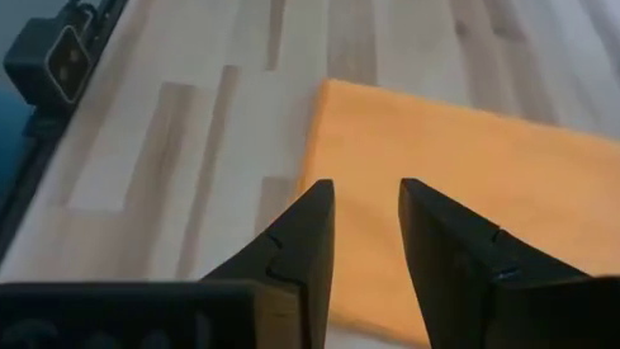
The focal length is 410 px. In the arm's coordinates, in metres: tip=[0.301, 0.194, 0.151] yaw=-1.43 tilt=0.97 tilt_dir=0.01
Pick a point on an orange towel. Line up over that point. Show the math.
Orange towel: pixel (569, 185)
Where the gripper would land: (295, 311)
Offset right in the picture ≈ 0.222 m
Offset up in the picture ≈ 0.101 m
Picture right, in the arm's axes = (cos(yaw), sin(yaw)) = (cos(-1.43), sin(-1.43)) = (0.140, -0.990)
Picture up, in the arm's axes = (-sin(yaw), cos(yaw)) = (0.990, 0.140)
Move = offset right * picture right + offset up * picture up = 0.222 * (0.140, -0.990) + 0.101 * (0.990, 0.140) = (0.131, -0.206) m
Target = tip + move = (0.301, 0.194) + (0.131, -0.206) = (0.432, -0.012) m
Distance to move = sqrt(0.131^2 + (-0.206)^2) = 0.244 m
Lined up already (within 0.02 m)? 0.244 >= 0.02, so no
